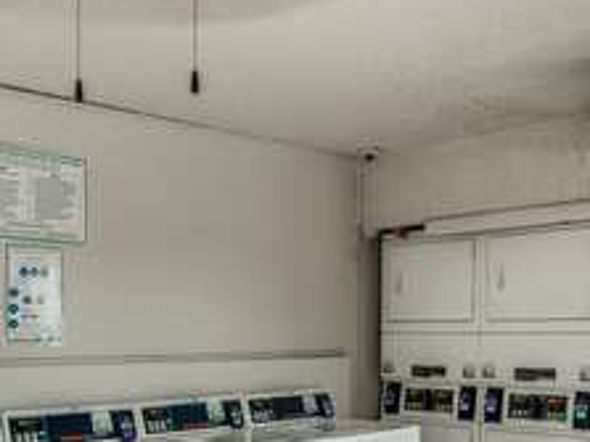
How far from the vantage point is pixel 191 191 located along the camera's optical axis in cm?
421

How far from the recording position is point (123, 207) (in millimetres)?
3872

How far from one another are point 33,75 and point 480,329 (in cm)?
260

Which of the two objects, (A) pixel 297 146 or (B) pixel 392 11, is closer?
(B) pixel 392 11

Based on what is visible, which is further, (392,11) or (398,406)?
(398,406)

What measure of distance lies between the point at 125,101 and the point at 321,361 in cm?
185

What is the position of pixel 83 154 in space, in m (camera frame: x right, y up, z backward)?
(-0.94, 0.28, -3.74)

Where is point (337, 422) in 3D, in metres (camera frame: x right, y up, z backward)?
(0.22, -1.07, -4.42)

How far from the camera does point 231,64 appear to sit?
3.41 metres

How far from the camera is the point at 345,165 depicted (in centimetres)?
510

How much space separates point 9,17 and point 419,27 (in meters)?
1.36

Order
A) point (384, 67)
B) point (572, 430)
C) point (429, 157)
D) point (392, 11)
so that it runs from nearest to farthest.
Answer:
point (392, 11)
point (384, 67)
point (572, 430)
point (429, 157)

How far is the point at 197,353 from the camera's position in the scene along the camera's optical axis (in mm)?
4075

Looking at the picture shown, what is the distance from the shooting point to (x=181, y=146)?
419 centimetres

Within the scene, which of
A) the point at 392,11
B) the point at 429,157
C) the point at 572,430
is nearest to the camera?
the point at 392,11

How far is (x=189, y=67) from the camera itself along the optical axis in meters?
3.41

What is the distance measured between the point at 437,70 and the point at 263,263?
1465 millimetres

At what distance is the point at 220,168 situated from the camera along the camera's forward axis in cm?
437

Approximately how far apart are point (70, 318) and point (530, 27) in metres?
2.12

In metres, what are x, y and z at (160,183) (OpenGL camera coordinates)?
(-0.65, 0.17, -4.06)

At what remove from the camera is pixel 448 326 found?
185 inches

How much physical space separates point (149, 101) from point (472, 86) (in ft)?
4.55

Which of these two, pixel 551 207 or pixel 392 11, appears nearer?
pixel 392 11
